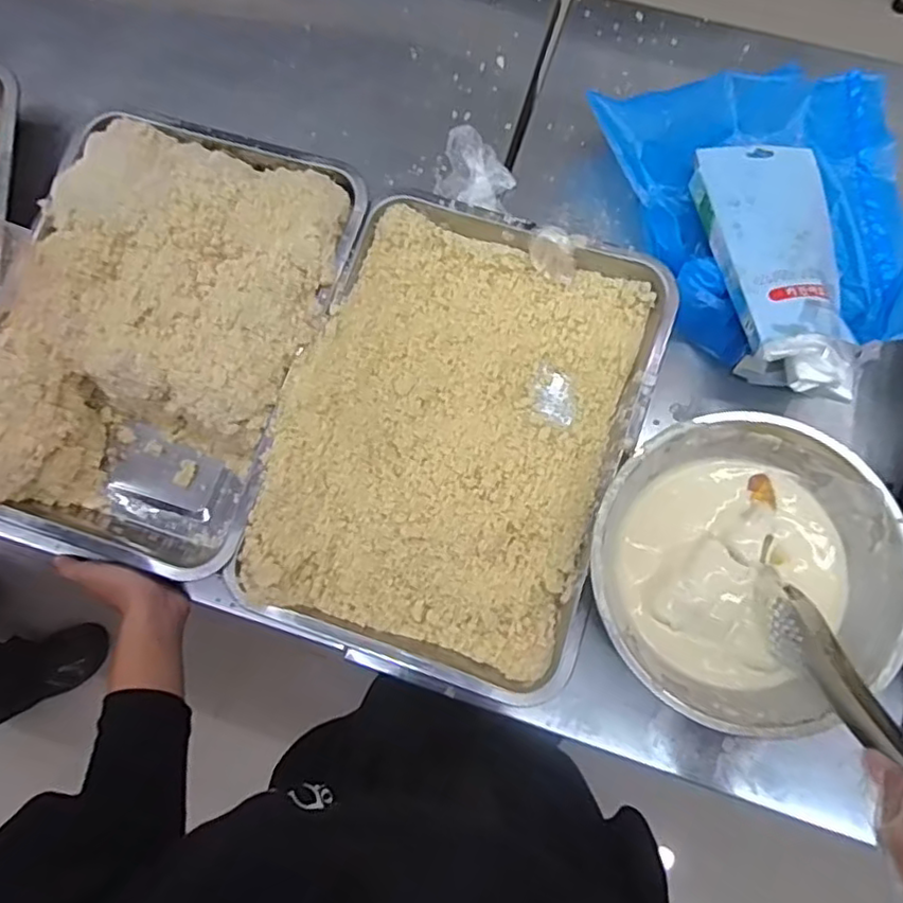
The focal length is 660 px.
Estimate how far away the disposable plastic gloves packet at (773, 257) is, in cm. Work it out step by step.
Opposite edges: (748, 146), (802, 393)
Actual size ~ 21.0 cm
Apparent size = sqrt((802 - 748)**2 + (393 - 146)**2) = 253 px
Distance = focal length * actual size / apparent size = 660 * 21.0 / 253 = 54.8 cm
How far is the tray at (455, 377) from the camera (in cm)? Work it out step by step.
Opposite edges: (515, 229), (389, 661)
Actual size ~ 37.8 cm
Apparent size = sqrt((515 - 389)**2 + (661 - 229)**2) = 450 px
Distance = focal length * actual size / apparent size = 660 * 37.8 / 450 = 55.4 cm
